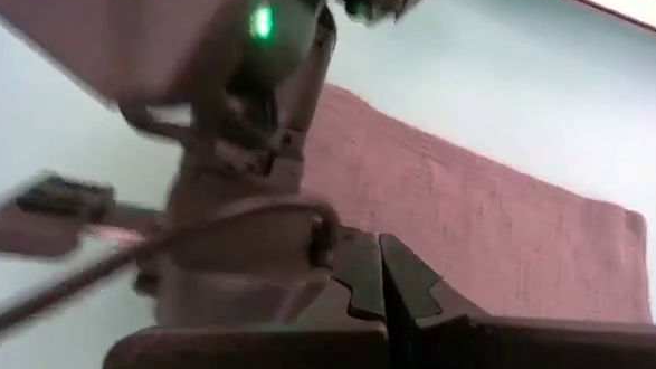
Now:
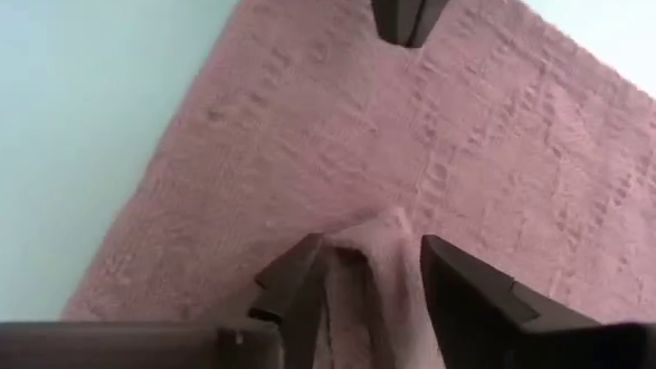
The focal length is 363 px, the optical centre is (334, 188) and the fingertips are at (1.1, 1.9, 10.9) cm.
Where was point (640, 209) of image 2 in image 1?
[492, 220]
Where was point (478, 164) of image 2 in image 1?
[392, 208]
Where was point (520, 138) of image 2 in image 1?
[414, 192]
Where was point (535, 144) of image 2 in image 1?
[424, 194]
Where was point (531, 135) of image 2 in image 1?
[421, 190]
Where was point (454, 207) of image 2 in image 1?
[380, 230]
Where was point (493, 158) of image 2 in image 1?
[400, 204]
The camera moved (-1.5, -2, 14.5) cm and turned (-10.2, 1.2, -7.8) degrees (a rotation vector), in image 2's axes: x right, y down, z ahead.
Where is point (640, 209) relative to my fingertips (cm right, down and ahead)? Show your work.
In image 1: (492, 220)
Lens distortion: small
Corrected for the turn = (492, 220) rotated by (10.2, -1.2, 7.8) degrees = (481, 176)
Disparity in x = 481 - 640 = -159 px
Pixels from centre = 481 - 334 = 147 px
Depth = (focal length * move right - pixels from centre * move ahead) / disparity = (363 * (-1.5) - 147 * 14.5) / (-159) = (-544.5 - 2131.5) / (-159) = -2676 / (-159) = 16.8 cm
Right of the camera ≈ 14.4 cm
Down from the camera ≈ 1.0 cm
From the fingertips = (right, down, depth) - fingertips = (14.4, 1.0, 16.8) - (1.1, 1.9, 10.9) = (13.3, -0.9, 5.9) cm
Would the fingertips close on that exact spot? no
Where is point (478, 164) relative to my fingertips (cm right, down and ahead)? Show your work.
In image 1: (392, 208)
Lens distortion: small
Corrected for the turn = (392, 208) rotated by (10.2, -1.2, 7.8) degrees = (386, 151)
Disparity in x = 386 - 478 = -92 px
Pixels from centre = 386 - 334 = 52 px
Depth = (focal length * move right - pixels from centre * move ahead) / disparity = (363 * (-1.5) - 52 * 14.5) / (-92) = (-544.5 - 754) / (-92) = -1298.5 / (-92) = 14.1 cm
Right of the camera = (x - centre x) * depth / focal length = (478 - 334) * 14.1 / 363 = 5.6 cm
Down from the camera = (y - centre y) * depth / focal length = (164 - 188) * 14.1 / 363 = -0.9 cm
From the fingertips = (right, down, depth) - fingertips = (5.6, -0.9, 14.1) - (1.1, 1.9, 10.9) = (4.5, -2.8, 3.2) cm
Would the fingertips close on that exact spot? no
